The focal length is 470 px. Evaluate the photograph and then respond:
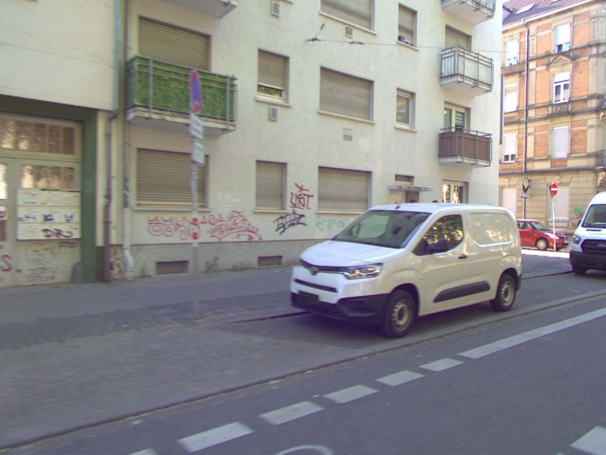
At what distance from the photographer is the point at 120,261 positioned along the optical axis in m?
10.1

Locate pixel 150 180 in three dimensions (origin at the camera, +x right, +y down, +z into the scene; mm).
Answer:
(-3381, -995, 10589)

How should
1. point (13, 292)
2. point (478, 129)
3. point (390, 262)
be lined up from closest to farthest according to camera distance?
point (390, 262) → point (13, 292) → point (478, 129)

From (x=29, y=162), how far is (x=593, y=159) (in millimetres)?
31418

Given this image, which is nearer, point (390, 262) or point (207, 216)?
point (390, 262)

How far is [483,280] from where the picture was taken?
744 centimetres

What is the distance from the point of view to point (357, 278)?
6.04 meters

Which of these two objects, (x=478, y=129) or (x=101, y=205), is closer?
(x=101, y=205)

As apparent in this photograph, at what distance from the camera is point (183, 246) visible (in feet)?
36.0

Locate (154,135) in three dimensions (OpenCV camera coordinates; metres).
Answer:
(-3.26, -1.94, 10.47)

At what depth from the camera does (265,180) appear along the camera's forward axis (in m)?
12.4

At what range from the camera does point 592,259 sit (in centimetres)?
1247

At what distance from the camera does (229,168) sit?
11610 millimetres

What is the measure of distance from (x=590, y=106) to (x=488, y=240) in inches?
1101

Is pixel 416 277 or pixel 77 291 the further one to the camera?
pixel 77 291

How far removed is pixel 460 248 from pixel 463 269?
1.03ft

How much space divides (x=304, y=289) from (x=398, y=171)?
9608 millimetres

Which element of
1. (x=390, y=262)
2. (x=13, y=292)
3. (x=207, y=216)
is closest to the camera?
(x=390, y=262)

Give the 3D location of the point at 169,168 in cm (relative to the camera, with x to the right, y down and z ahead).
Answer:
(-299, -129, 1068)

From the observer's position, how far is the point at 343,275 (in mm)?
6122

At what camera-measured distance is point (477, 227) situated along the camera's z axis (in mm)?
7432

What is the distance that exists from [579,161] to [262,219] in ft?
87.3

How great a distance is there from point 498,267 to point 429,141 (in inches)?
364
